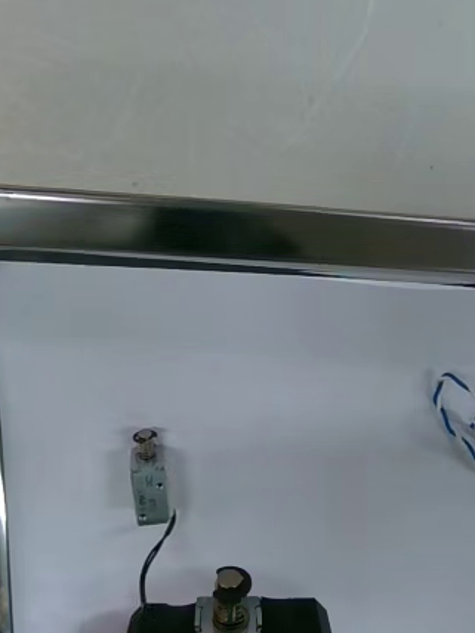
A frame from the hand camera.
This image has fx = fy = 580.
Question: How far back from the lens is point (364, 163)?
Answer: approx. 6.1 inches

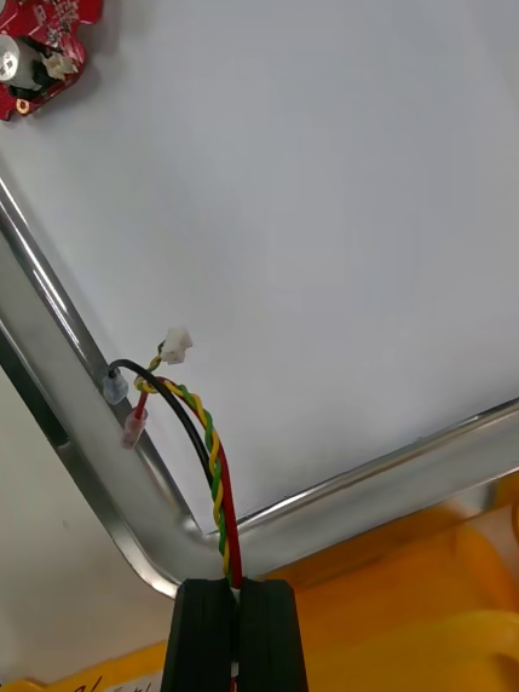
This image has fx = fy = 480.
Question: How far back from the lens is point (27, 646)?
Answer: approx. 10.1 inches

